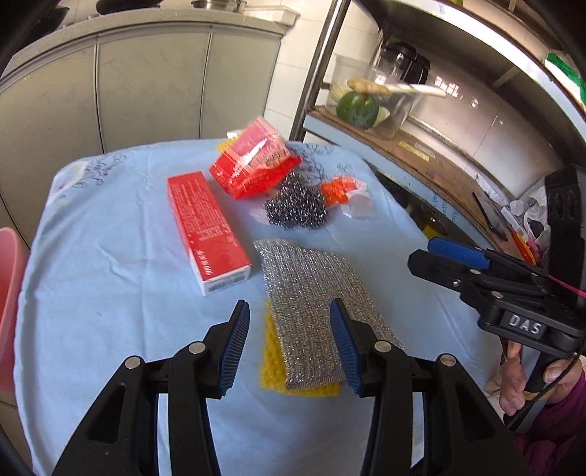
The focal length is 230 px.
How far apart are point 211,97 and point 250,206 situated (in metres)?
0.737

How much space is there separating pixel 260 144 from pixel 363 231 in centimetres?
16.1

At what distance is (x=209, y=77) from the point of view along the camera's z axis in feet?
2.004

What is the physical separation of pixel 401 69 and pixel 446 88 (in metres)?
0.213

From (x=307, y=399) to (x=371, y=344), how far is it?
0.090 meters

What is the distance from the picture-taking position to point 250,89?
0.802m

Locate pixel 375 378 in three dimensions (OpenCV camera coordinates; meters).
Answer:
(0.028, 0.044, 0.064)

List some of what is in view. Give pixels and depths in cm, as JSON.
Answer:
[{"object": "steel wool ball", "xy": [296, 203], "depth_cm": 22.3}, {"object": "yellow sponge", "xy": [271, 366], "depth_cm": 13.8}, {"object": "red carton", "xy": [204, 227], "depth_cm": 18.4}, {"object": "light blue cloth-covered table", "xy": [110, 292], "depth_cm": 14.3}, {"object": "red plastic wrapper", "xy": [252, 165], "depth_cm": 22.9}]

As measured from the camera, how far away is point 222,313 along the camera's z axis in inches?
6.50

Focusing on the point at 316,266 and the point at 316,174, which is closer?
the point at 316,266

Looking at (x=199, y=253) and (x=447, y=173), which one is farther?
(x=447, y=173)

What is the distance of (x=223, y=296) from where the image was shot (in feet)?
0.573

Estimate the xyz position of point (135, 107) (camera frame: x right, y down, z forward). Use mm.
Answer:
(-487, -439, 473)

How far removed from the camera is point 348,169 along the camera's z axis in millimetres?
355

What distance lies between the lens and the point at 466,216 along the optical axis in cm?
35.9

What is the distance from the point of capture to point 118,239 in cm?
17.5

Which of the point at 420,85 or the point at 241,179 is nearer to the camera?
the point at 241,179

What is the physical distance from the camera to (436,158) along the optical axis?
524 millimetres
